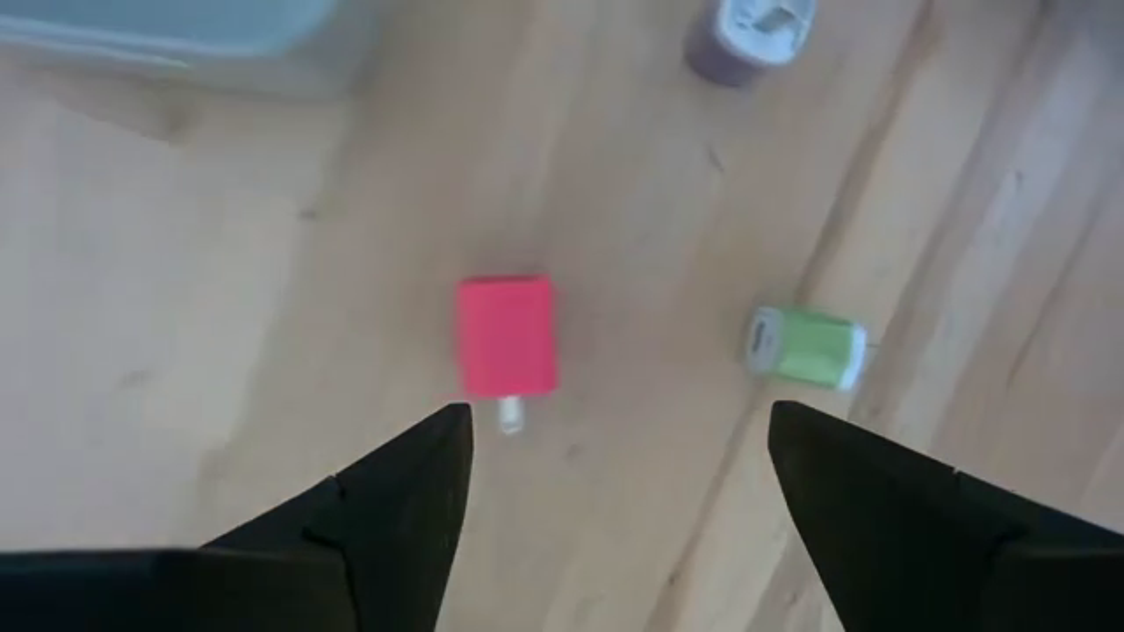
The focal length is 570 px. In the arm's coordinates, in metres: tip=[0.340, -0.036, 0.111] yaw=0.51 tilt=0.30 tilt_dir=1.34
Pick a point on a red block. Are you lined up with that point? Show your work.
Red block: at (504, 304)
Going straight down, the gripper lands at: (546, 347)
Error right in the image ~ -0.015 m
Error up in the image ~ 0.015 m
Image right, in the arm's axes = (cos(yaw), sin(yaw)) = (cos(0.51), sin(0.51)) = (0.873, 0.488)
Image up, in the arm's axes = (-sin(yaw), cos(yaw)) = (-0.488, 0.873)
Move = error right * image right + error up * image up = -0.015 * (0.873, 0.488) + 0.015 * (-0.488, 0.873) = (-0.020, 0.006) m
Target = tip + move = (0.340, -0.036) + (-0.020, 0.006) = (0.320, -0.030) m
Distance to move = sqrt((-0.020)**2 + 0.006**2) = 0.021 m
Lined up (within 0.02 m)? 0.021 >= 0.02, so no
